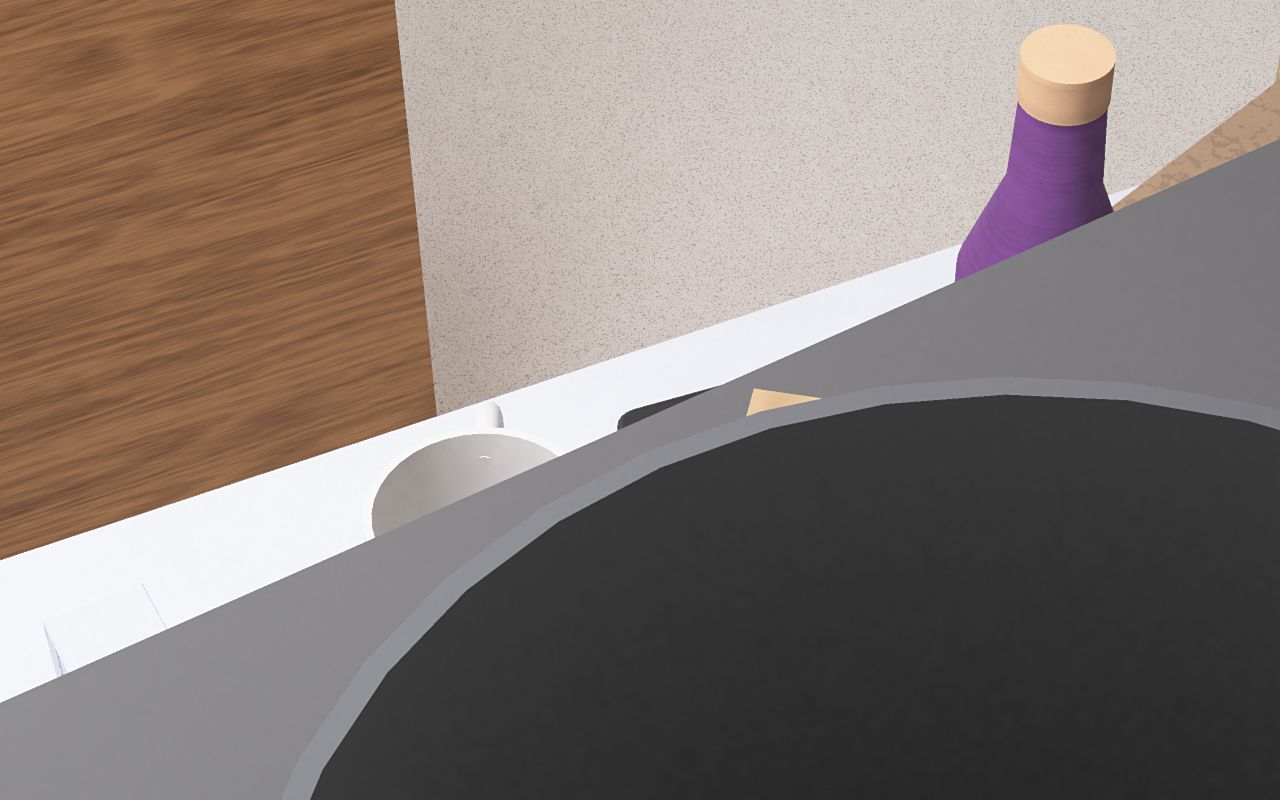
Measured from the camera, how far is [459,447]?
101.1 centimetres

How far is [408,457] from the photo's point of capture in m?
1.001

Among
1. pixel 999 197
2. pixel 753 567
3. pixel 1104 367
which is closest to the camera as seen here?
pixel 753 567

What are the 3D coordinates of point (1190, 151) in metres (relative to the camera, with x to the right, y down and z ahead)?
(0.207, -0.094, 1.086)

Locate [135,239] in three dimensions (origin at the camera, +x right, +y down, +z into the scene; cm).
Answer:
(-30.0, -9.6, 171.8)

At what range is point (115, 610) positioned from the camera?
1005 millimetres

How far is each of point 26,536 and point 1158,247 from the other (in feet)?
4.697

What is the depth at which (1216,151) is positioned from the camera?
3.562ft

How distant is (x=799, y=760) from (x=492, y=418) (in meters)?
0.648

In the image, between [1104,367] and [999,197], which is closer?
[1104,367]

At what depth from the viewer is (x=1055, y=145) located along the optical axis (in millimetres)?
920

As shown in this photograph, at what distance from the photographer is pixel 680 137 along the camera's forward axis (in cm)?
250.0

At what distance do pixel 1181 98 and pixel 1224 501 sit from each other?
2.228 meters

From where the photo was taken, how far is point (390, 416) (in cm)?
191.0

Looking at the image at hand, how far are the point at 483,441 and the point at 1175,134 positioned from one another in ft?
5.201

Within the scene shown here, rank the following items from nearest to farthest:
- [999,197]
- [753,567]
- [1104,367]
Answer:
[753,567]
[1104,367]
[999,197]

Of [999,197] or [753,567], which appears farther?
[999,197]

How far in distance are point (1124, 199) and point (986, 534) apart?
28.65 inches

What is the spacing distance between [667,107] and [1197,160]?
146.7 centimetres

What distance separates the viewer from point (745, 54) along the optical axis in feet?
8.457

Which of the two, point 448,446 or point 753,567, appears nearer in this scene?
point 753,567

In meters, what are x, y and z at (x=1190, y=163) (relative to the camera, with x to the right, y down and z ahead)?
(0.206, -0.089, 1.081)

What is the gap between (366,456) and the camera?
43.85 inches
